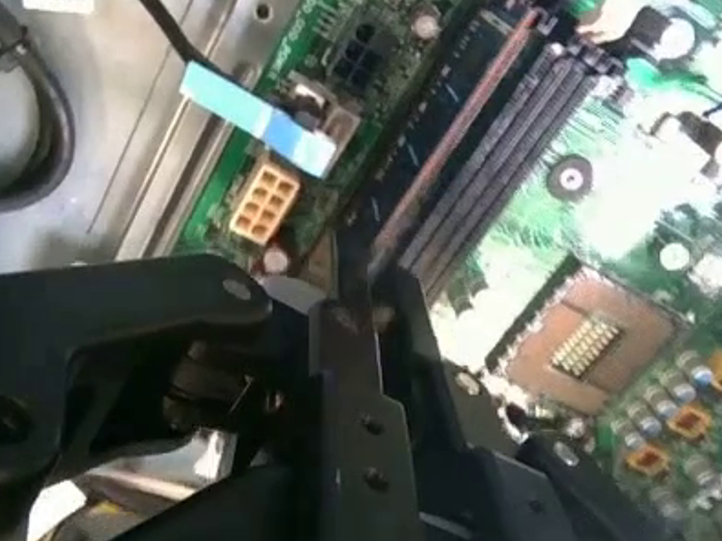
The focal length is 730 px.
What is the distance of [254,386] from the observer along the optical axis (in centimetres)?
10.9

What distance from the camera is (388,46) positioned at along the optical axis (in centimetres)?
15.6

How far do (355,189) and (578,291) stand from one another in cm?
7.1

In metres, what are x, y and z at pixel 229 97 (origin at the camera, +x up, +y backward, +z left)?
(0.037, -0.154, 0.028)

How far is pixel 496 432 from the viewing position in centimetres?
11.2

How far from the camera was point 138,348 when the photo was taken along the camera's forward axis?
0.090 m

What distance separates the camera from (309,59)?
16.7 cm

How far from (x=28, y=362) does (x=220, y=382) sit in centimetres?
3.5

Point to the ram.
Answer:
(459, 145)

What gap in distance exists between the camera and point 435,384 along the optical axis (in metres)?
0.116

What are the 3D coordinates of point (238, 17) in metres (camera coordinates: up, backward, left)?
(0.059, -0.171, 0.029)

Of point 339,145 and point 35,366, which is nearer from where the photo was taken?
point 35,366

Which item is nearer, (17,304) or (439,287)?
(17,304)

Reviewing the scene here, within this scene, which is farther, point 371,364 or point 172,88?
point 172,88

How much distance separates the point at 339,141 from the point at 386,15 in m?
0.029

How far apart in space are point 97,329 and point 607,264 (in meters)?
0.153

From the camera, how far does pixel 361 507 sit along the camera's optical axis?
2.94 inches

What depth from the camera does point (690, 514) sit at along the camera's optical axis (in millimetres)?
254
